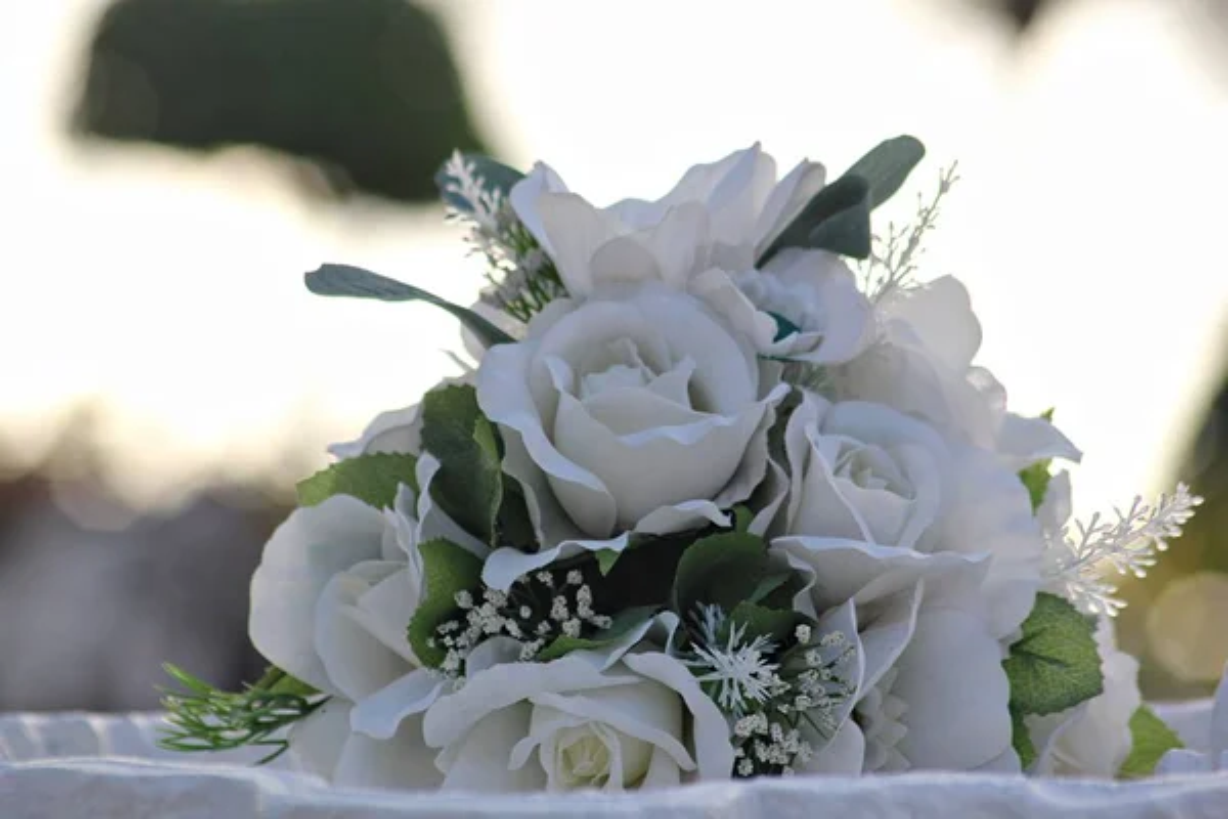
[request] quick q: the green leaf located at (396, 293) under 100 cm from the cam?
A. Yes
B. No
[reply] A
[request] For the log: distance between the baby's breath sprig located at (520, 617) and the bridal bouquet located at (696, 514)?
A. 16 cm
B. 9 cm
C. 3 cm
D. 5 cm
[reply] D
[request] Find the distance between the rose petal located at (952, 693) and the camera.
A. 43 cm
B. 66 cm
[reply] B
